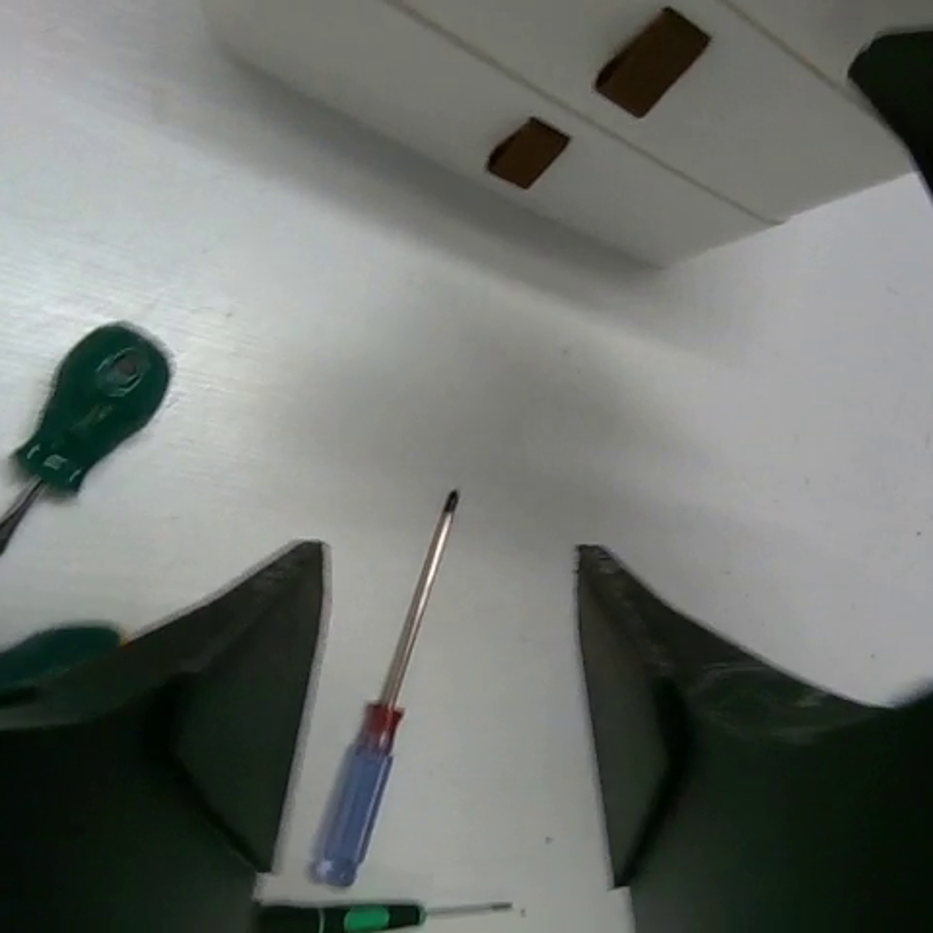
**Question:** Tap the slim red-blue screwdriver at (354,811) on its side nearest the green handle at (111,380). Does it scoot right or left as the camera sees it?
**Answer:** right

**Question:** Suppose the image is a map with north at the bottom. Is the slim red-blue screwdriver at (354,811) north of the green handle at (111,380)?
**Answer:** yes

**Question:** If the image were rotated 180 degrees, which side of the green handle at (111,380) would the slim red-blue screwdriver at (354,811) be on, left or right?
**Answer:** left

